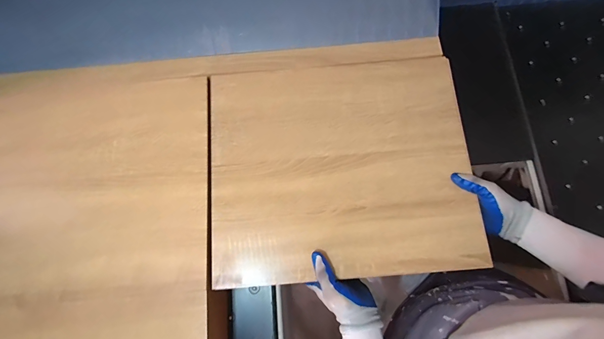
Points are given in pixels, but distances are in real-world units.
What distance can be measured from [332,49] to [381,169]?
0.243 metres

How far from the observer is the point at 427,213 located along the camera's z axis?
47.8cm

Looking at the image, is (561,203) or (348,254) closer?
(348,254)

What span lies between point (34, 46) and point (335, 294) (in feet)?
2.313

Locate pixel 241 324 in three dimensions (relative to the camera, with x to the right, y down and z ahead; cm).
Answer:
(-11.5, 29.4, 54.7)

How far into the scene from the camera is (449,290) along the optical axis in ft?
1.712

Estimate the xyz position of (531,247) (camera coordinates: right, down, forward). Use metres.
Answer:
(0.370, 0.125, 0.454)

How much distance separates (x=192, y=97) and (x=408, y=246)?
0.460m

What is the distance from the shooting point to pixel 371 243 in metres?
0.469

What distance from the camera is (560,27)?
68.7cm

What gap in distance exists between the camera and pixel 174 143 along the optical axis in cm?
52.6

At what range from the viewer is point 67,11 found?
21.39 inches

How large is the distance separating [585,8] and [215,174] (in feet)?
3.065

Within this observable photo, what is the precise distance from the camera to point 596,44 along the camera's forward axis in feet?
2.191

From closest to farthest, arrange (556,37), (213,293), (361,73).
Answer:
(213,293) → (361,73) → (556,37)

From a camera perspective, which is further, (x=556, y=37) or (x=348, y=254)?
(x=556, y=37)

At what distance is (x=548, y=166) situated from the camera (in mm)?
596

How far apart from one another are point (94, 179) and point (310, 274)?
41.3cm

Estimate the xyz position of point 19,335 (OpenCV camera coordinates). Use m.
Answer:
(-0.437, 0.258, 0.455)

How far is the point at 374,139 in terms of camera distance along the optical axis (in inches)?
20.02

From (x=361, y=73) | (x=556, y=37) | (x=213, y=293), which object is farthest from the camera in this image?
(x=556, y=37)

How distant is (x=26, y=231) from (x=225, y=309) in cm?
36.0

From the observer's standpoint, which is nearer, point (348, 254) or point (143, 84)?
point (348, 254)
